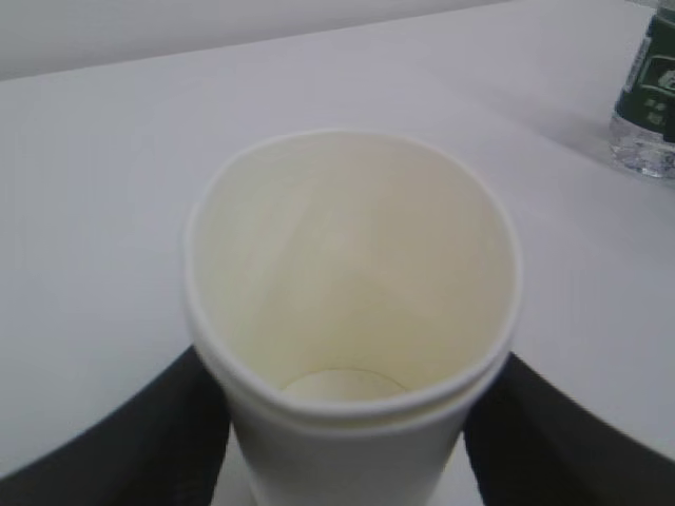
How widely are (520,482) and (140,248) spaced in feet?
0.57

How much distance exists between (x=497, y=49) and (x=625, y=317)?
0.33m

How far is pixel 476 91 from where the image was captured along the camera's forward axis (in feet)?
1.23

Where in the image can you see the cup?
[353, 317]

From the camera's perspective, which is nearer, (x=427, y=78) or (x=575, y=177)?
(x=575, y=177)

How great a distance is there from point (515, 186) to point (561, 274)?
68 mm

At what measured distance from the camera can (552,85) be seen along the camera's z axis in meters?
0.40

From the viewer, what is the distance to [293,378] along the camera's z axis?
158 millimetres

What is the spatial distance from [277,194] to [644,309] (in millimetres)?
164

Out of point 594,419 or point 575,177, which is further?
point 575,177

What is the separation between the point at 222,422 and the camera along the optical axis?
0.363 feet

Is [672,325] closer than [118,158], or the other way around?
[672,325]

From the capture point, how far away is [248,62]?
1.284 ft

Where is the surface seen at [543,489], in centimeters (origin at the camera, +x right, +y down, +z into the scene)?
(3.0, 3.7, 7.6)

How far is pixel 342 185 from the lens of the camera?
0.12m

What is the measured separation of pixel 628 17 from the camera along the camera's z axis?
24.05 inches

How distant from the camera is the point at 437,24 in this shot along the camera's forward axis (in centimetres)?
52.0

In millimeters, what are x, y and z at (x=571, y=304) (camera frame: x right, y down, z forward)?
(91, 27, 205)
